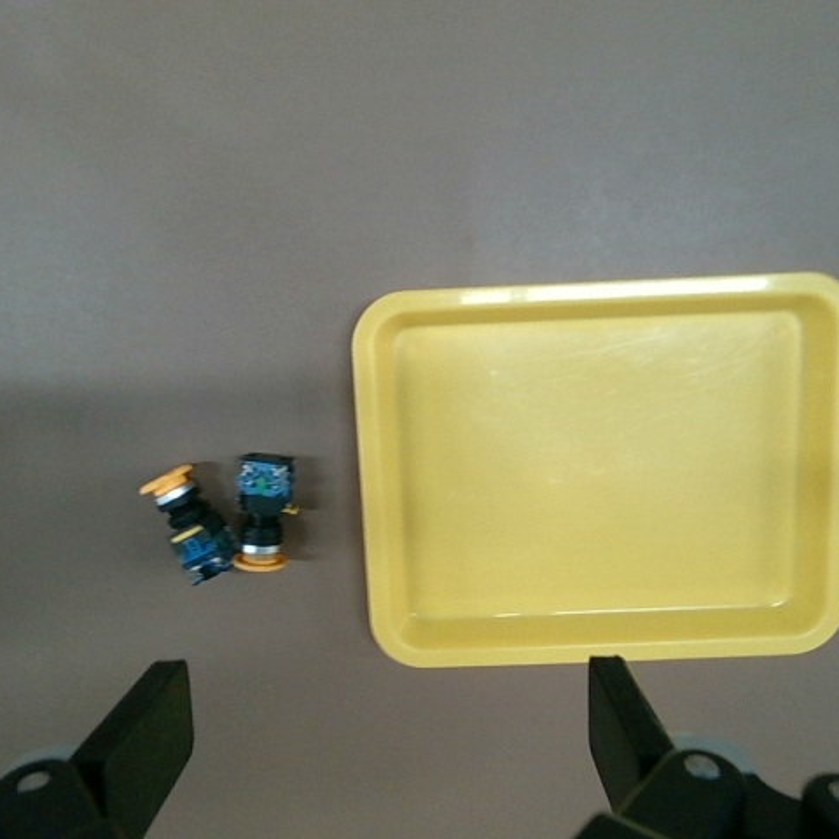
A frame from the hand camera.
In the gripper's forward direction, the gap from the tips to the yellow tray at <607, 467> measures 0.318 m.
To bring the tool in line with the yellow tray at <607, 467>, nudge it right.
